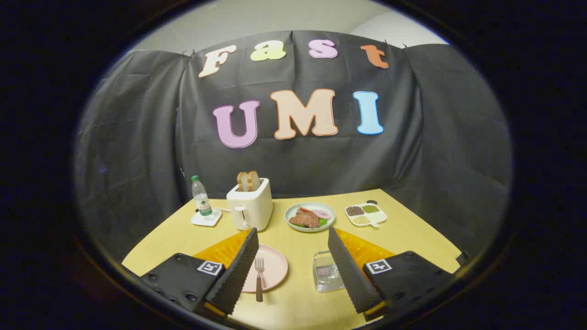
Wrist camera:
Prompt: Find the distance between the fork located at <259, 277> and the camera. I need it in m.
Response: 0.293 m

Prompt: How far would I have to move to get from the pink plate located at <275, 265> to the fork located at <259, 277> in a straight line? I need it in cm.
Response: 6.5 cm

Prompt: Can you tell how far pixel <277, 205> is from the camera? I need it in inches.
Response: 29.0 in

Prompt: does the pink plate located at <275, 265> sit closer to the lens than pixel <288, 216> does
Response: Yes

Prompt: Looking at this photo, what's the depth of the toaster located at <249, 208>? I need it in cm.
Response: 48.1 cm

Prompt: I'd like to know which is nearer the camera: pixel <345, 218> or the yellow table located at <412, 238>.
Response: The yellow table located at <412, 238>

